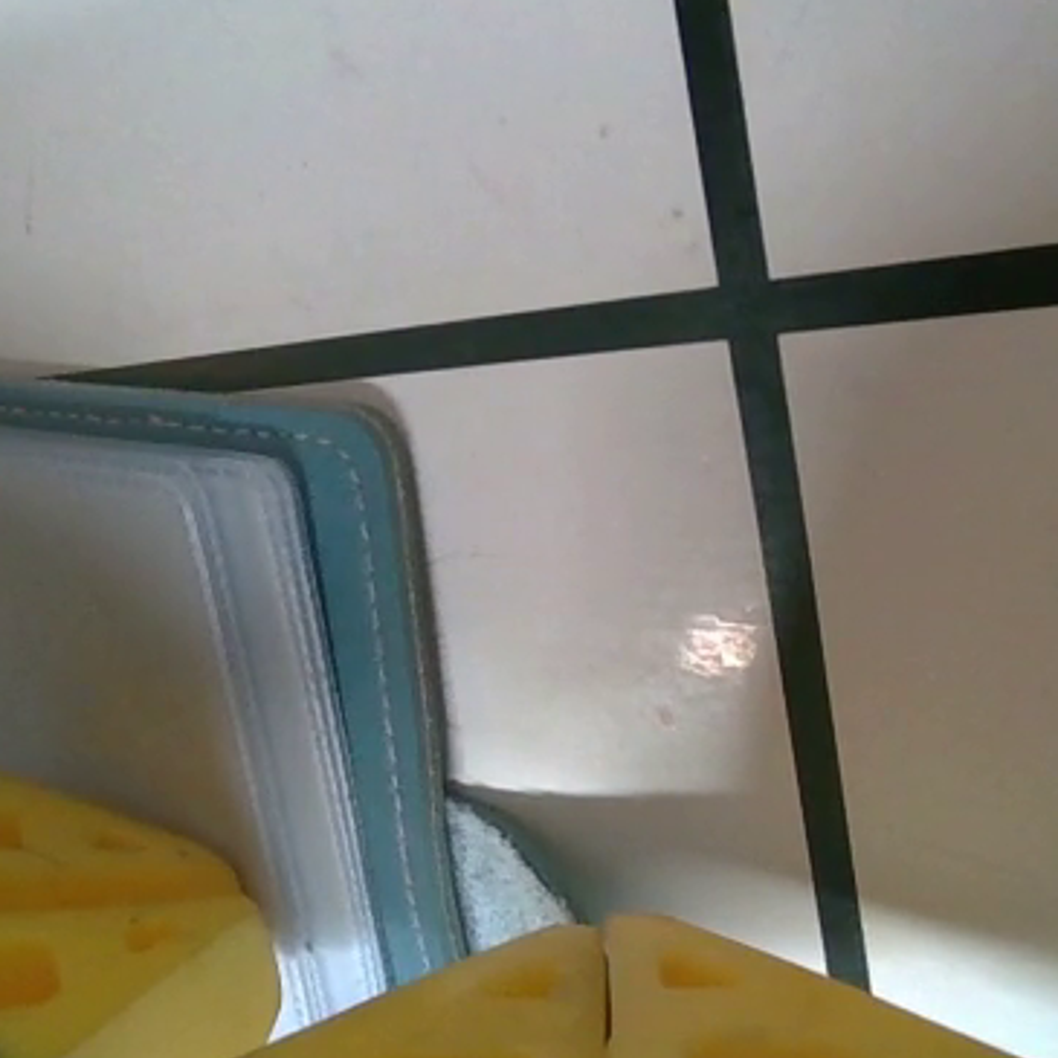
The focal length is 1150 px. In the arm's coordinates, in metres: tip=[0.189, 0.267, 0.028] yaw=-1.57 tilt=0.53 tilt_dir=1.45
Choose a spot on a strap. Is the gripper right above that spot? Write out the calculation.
Strap: pixel (497, 879)
Going straight down, the gripper lands at: (699, 860)
Error right in the image: about -0.021 m
Error up in the image: about -0.009 m
Image right, in the arm's axes = (cos(yaw), sin(yaw)) = (cos(-1.57), sin(-1.57)) = (0.001, -1.000)
Image up, in the arm's axes = (-sin(yaw), cos(yaw)) = (1.000, 0.001)
Move = error right * image right + error up * image up = -0.021 * (0.001, -1.000) + (-0.009) * (1.000, 0.001) = (-0.009, 0.021) m
Goal = tip + move = (0.189, 0.267) + (-0.009, 0.021) = (0.180, 0.288) m
Distance to move = sqrt((-0.009)^2 + 0.021^2) = 0.023 m
Lined up (within 0.02 m)? 0.023 >= 0.02, so no
